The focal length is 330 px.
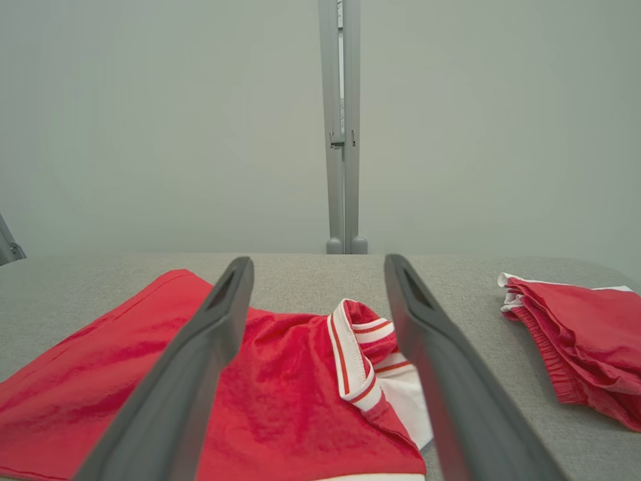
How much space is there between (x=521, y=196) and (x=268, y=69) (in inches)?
23.54

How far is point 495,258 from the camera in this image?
1.630 ft

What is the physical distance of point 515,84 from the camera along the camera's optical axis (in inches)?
24.72

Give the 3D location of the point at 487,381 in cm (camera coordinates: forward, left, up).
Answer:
(6.7, -3.4, -2.9)

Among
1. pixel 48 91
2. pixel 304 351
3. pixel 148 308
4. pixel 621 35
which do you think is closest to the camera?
pixel 304 351

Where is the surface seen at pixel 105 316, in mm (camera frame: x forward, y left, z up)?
(369, 252, -89)

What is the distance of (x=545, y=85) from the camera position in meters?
0.624

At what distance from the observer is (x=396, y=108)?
0.667m

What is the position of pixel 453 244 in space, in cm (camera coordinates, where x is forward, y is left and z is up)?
(77.6, -30.8, -0.9)

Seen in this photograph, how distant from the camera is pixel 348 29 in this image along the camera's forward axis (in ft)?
2.025

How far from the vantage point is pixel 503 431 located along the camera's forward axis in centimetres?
5.9

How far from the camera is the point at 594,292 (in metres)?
0.349

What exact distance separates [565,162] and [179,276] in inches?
29.99

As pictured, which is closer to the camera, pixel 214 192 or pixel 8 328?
pixel 8 328

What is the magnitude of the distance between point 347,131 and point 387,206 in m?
0.188

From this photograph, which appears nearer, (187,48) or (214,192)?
(187,48)

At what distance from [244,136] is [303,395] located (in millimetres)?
588

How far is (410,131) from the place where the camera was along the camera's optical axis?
2.234 feet

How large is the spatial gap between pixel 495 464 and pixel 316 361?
22.8 centimetres

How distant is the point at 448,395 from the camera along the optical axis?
0.067m

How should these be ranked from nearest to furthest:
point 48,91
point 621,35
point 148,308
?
point 148,308, point 621,35, point 48,91

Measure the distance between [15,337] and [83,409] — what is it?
19.7 cm

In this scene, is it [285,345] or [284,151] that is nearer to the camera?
[285,345]
